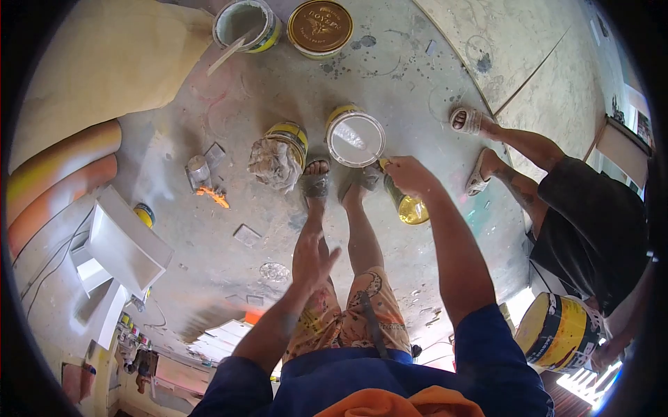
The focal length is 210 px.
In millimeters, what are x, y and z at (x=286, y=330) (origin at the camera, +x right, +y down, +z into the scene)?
(-93, 241, 353)

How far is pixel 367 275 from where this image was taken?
568mm

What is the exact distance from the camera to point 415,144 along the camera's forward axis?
0.801 metres

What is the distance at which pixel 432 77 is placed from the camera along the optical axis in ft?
2.124

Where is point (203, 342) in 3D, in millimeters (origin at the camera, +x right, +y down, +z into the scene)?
(-1372, 1428, 1560)

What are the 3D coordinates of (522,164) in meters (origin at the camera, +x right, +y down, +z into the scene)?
(1.083, -0.241, 0.865)

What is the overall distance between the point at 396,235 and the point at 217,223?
35.92 inches

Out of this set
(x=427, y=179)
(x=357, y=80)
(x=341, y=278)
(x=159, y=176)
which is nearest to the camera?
(x=427, y=179)

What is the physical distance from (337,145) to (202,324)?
1915 millimetres

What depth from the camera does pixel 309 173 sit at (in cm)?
80.2

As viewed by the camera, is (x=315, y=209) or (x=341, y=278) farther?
(x=341, y=278)

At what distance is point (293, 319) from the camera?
38.2 centimetres

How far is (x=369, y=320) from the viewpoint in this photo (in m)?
0.463

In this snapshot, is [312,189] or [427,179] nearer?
[427,179]

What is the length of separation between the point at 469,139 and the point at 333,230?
30.75 inches

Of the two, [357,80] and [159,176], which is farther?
[159,176]

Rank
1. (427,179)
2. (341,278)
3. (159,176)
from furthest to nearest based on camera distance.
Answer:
(341,278), (159,176), (427,179)

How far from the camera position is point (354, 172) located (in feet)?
2.660

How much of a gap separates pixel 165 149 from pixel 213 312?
1.302m

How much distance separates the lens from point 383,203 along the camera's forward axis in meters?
0.985

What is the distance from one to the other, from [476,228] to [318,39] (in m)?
1.314

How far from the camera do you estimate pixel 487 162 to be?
788 millimetres

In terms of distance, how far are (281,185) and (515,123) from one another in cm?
109.5
